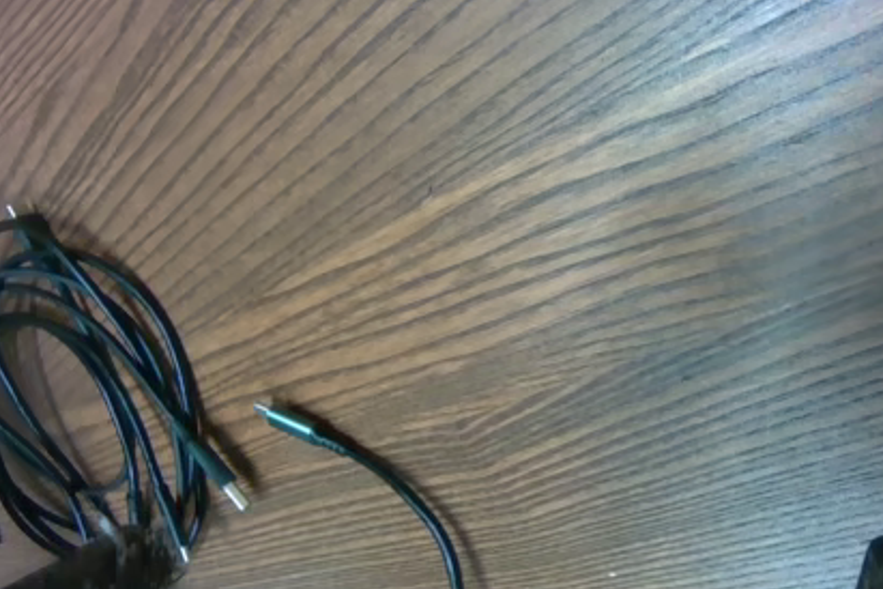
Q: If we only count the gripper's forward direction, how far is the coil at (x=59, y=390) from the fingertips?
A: 23.3 centimetres
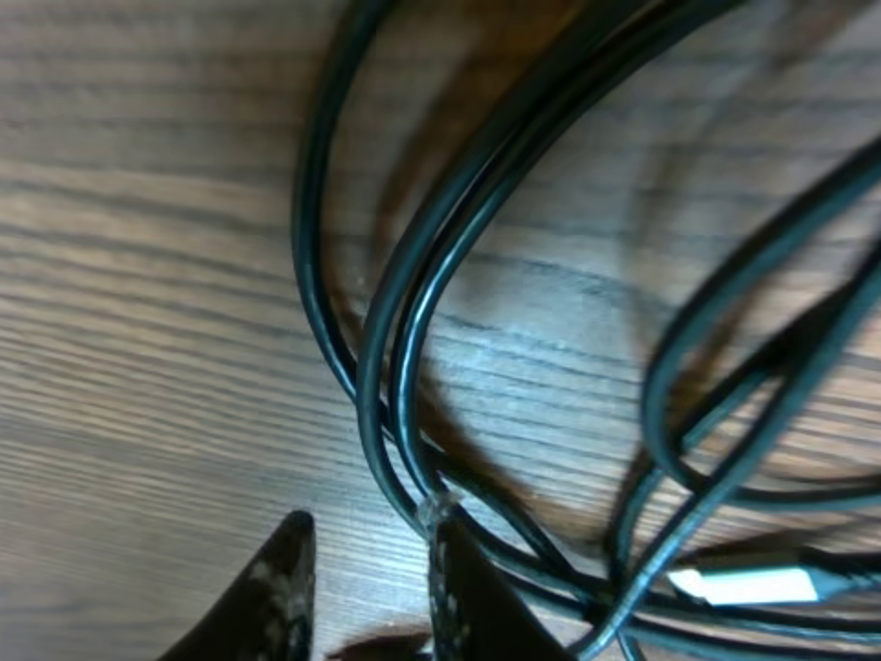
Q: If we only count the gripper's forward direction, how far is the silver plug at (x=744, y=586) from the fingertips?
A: 2.3 centimetres
